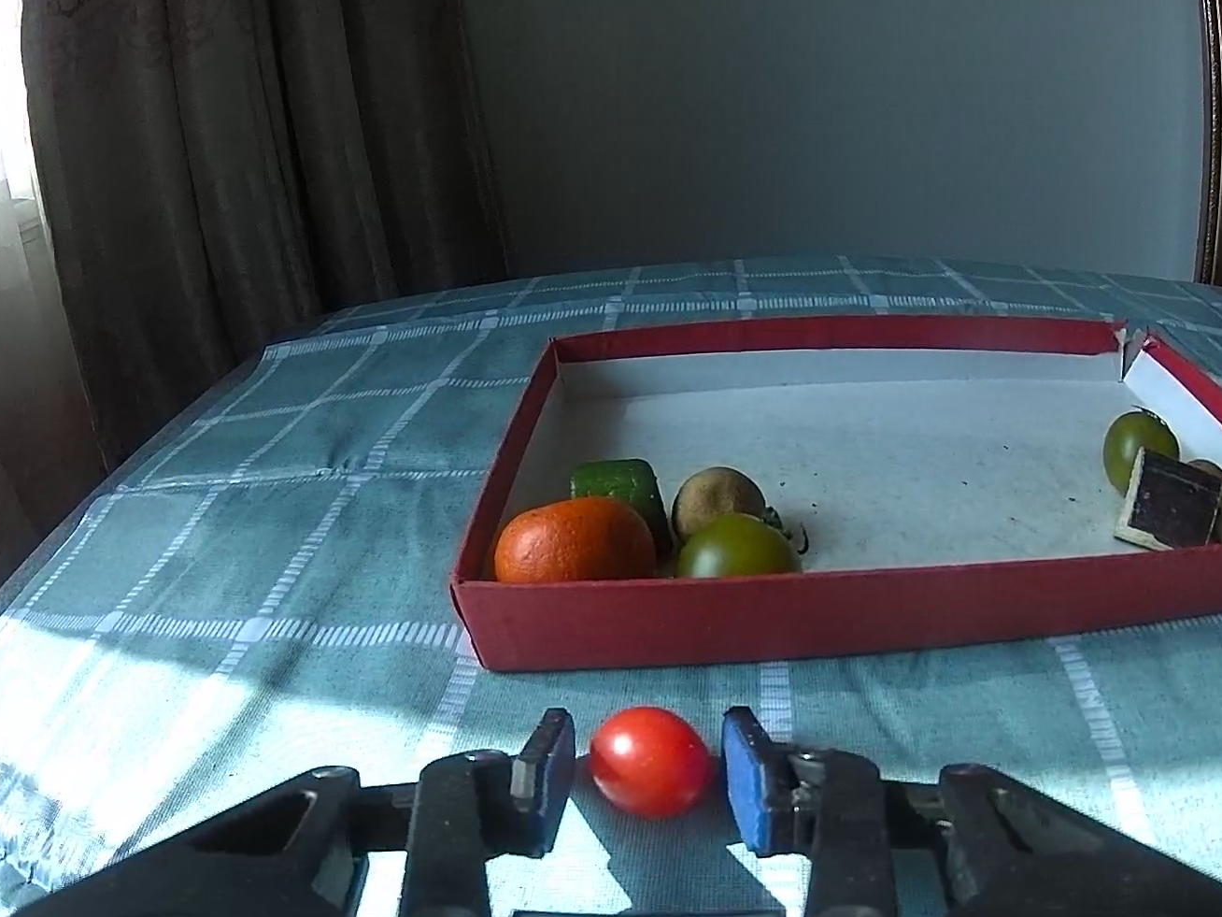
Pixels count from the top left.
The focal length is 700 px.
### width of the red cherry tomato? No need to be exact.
Somewhere near 1 in.

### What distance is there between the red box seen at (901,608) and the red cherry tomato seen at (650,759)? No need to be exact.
roughly 3 in

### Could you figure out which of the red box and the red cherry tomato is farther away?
The red box is further away.

